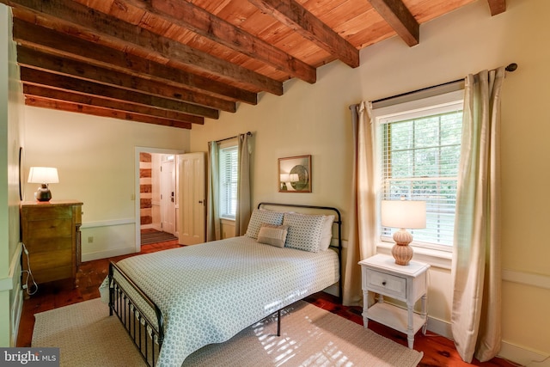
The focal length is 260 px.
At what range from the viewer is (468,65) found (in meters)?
2.16

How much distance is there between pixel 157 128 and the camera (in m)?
5.41

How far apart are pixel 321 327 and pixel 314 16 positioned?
2.81 m

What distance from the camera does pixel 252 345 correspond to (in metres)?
2.19

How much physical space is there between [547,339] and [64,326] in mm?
4055

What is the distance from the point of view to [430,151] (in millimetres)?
2416

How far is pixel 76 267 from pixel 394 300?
13.0ft

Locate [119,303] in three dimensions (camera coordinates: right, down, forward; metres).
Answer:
(-1.67, 1.29, 2.77)

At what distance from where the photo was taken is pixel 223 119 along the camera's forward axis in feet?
15.7

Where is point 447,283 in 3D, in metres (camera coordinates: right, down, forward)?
(1.53, 0.89, 2.30)

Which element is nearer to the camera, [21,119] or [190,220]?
[21,119]

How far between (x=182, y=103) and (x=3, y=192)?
9.93 feet

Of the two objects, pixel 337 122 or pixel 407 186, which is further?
pixel 337 122

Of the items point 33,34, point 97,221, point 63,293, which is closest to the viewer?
point 33,34

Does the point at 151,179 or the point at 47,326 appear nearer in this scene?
the point at 47,326

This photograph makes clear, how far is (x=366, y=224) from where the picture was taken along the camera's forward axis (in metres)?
2.71

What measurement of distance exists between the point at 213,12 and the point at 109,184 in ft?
13.1

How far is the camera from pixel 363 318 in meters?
2.54

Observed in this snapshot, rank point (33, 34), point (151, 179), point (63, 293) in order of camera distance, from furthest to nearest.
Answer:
point (151, 179), point (63, 293), point (33, 34)

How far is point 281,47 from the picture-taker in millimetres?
2760

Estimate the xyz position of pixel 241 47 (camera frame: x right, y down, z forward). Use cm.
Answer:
(-31, -128, 243)

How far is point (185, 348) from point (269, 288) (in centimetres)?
76

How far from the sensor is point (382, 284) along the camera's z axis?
227 cm
